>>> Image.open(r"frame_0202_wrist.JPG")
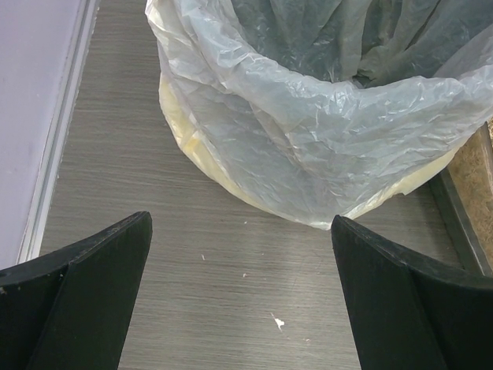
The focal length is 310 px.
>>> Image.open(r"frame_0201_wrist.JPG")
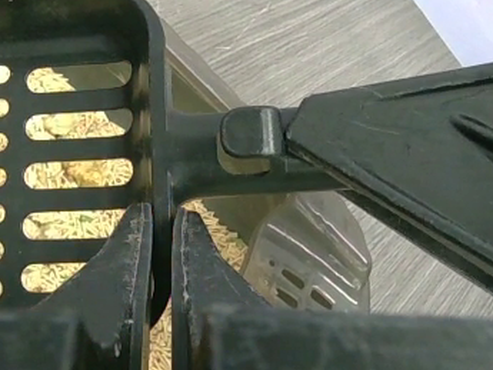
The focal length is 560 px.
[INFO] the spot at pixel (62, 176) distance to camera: 10.5 inches.
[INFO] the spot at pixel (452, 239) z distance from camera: 4.8 inches.
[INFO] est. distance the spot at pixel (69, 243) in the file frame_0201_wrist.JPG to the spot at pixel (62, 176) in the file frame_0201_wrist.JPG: 4.8 inches.
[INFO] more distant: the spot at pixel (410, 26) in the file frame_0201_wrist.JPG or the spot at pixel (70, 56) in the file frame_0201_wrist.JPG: The spot at pixel (410, 26) in the file frame_0201_wrist.JPG.
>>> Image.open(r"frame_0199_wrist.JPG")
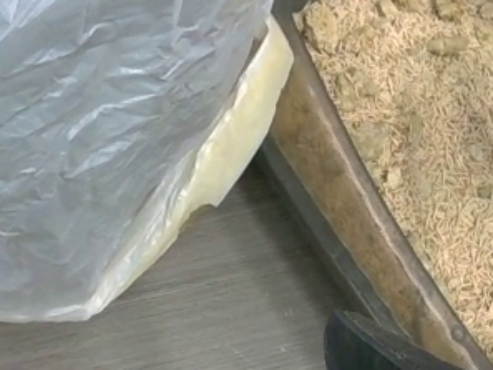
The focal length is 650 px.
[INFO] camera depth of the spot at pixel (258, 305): 16.1 inches.
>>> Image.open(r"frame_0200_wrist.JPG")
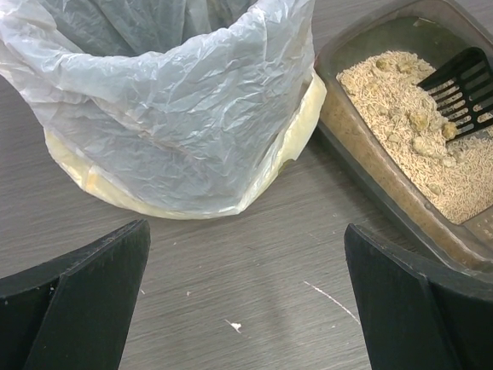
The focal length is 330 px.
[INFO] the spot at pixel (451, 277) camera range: 3.3 inches.
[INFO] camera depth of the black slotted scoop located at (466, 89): 16.5 inches.
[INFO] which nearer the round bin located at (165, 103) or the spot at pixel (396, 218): The round bin located at (165, 103).
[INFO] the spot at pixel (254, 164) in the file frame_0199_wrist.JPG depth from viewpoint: 17.5 inches.
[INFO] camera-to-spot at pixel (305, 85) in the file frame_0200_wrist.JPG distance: 13.7 inches.
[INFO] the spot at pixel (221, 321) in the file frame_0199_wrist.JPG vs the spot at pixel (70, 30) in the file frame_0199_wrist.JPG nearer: The spot at pixel (70, 30) in the file frame_0199_wrist.JPG.
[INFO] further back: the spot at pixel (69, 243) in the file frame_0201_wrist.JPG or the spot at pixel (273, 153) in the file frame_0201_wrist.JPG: The spot at pixel (69, 243) in the file frame_0201_wrist.JPG.
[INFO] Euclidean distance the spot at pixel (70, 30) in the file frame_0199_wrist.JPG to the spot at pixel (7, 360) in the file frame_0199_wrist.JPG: 10.7 inches.
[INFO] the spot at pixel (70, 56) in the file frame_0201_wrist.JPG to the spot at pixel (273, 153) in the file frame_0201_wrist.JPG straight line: 2.9 inches.
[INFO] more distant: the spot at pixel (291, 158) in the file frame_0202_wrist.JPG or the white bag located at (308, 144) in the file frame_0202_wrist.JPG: The spot at pixel (291, 158) in the file frame_0202_wrist.JPG.
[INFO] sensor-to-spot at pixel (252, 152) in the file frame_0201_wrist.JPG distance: 5.2 inches.
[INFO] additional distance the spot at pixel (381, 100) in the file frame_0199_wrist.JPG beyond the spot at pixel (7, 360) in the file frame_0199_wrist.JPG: 3.3 inches.
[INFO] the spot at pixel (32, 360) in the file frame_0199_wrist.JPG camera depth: 14.5 inches.
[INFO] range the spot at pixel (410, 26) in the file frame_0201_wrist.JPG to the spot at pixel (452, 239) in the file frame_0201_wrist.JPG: 17.3 inches.
